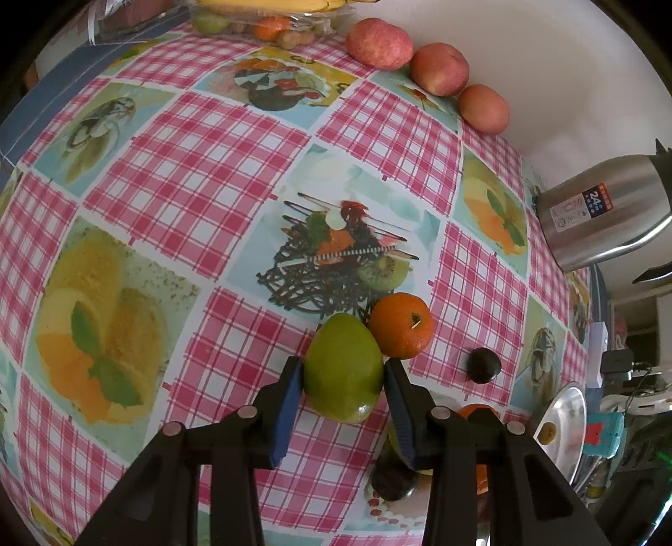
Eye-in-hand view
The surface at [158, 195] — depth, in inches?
4.7in
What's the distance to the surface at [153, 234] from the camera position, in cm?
11.7cm
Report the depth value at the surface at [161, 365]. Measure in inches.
4.3in
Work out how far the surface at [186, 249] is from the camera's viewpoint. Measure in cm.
12.3cm
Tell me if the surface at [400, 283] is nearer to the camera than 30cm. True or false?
true
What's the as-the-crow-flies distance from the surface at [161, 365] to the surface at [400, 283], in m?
0.150m
